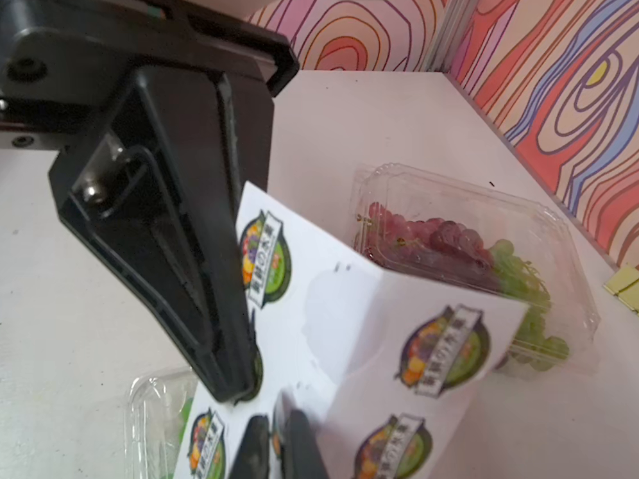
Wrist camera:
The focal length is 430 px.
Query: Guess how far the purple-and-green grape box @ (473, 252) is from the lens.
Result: 42 centimeters.
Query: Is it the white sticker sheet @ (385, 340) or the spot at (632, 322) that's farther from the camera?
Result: The spot at (632, 322).
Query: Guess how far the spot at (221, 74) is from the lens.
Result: 12 centimeters.
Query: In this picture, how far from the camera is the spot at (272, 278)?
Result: 11 centimeters.
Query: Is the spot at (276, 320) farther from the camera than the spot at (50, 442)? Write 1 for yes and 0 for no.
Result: 0
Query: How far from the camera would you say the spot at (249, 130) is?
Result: 12 centimeters.
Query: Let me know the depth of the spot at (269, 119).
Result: 13 centimeters.
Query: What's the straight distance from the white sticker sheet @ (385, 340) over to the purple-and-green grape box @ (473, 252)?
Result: 35 centimeters.
